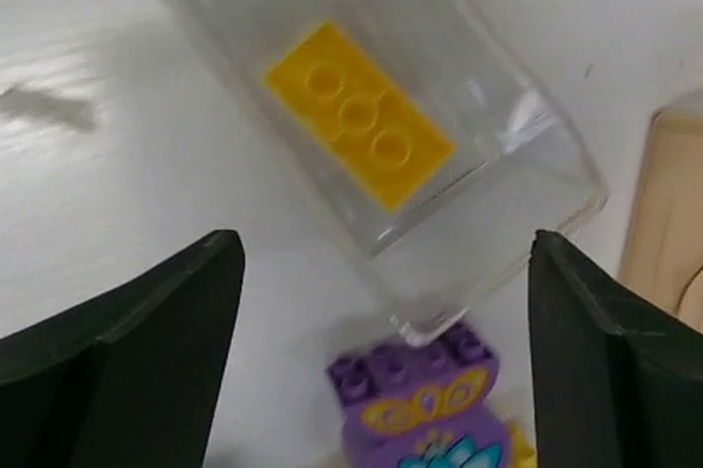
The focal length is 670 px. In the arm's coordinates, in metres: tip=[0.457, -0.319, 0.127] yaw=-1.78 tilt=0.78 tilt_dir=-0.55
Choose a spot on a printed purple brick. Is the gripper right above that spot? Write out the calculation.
Printed purple brick: at (428, 433)
Going straight down, the gripper lands at: (285, 176)
Gap right in the picture ≈ 0.047 m
Gap up in the picture ≈ -0.096 m
Picture right, in the arm's axes = (cos(yaw), sin(yaw)) = (cos(-1.78), sin(-1.78)) = (-0.208, -0.978)
Picture up, in the arm's axes = (-sin(yaw), cos(yaw)) = (0.978, -0.208)
Move = gap right × picture right + gap up × picture up = 0.047 × (-0.208, -0.978) + (-0.096) × (0.978, -0.208) = (-0.104, -0.026) m
Goal = tip + move = (0.457, -0.319) + (-0.104, -0.026) = (0.353, -0.345) m
Length of the move = √((-0.104)² + (-0.026)²) = 0.107 m
Lined up (within 0.02 m)? 0.107 ≥ 0.02, so no
